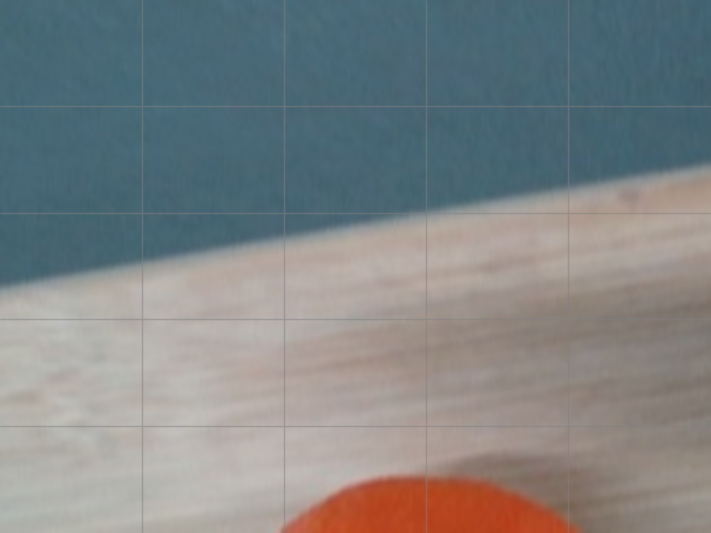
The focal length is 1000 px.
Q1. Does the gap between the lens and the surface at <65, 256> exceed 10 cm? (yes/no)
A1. Yes.

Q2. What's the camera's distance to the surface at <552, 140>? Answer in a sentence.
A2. As far as I can tell, the surface at <552, 140> is 18.9 cm from the camera.

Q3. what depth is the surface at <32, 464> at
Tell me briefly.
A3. The scene depth at the surface at <32, 464> is 20.1 cm.

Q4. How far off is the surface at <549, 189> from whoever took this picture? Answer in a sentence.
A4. The camera sees the surface at <549, 189> at a depth of 19.1 cm.

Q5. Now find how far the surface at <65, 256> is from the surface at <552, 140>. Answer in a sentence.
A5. Measured in 3D, the distance from the surface at <552, 140> to the surface at <65, 256> is 9.9 cm.

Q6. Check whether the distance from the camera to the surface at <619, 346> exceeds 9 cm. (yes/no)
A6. Yes.

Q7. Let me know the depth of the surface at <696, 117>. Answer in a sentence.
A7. The camera's distance to the surface at <696, 117> comes out to 18.4 cm.

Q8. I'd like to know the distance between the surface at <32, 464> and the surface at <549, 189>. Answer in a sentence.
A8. Going straight from the surface at <32, 464> to the surface at <549, 189> covers 11.4 cm.

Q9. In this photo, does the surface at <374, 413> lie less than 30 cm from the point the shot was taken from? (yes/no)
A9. Yes.

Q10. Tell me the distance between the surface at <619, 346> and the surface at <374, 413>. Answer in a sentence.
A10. As the crow flies, the surface at <619, 346> to the surface at <374, 413> is 4.7 cm.

